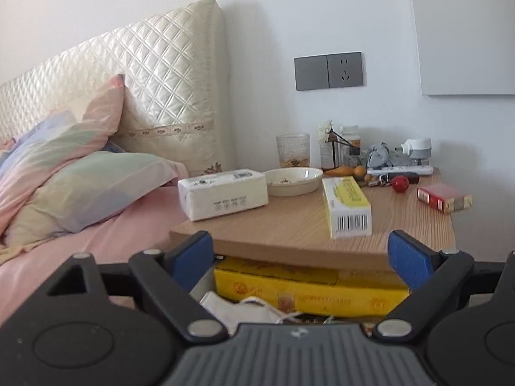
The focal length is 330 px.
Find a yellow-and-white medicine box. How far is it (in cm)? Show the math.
Pixel: (346, 206)
Endpoints: (327, 209), (370, 204)
Size in the image = √((370 − 327)² + (209 − 204)²) = 43 px
True size ≈ 5.5 cm
Distance from the camera = focal length × true size / size in the image = 330 × 5.5 / 43 = 42.2 cm
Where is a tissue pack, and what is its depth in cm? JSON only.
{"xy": [221, 193], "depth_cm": 51.3}
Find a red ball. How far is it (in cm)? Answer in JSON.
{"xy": [400, 184], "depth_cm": 57.0}
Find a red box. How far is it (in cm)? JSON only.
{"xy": [444, 198], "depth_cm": 44.9}
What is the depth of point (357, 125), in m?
0.78
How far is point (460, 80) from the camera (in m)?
0.70
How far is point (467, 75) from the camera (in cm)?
69.6
